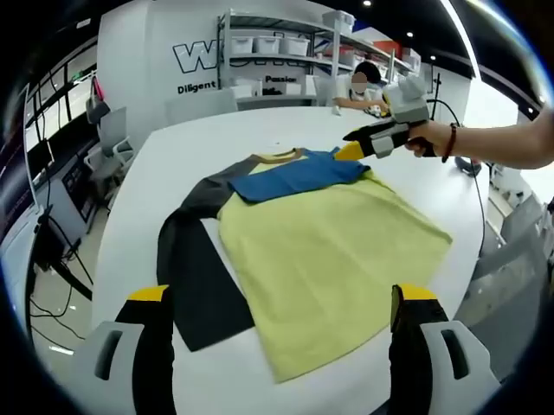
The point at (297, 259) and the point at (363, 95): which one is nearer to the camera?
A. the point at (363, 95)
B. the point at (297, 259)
B. the point at (297, 259)
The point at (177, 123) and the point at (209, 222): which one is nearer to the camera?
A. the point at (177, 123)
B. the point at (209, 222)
B. the point at (209, 222)
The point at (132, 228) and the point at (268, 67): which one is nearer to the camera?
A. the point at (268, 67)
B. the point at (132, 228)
B. the point at (132, 228)
